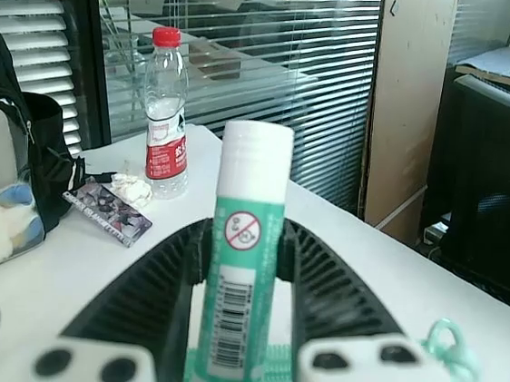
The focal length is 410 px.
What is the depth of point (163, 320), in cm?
9.0
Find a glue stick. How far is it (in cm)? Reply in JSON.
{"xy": [258, 148], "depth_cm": 12.7}
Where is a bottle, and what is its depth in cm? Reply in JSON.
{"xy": [167, 77], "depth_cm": 50.1}
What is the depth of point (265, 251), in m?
0.129
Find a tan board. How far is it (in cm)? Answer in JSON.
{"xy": [416, 18], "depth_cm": 106.2}
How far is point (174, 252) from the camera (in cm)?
11.6
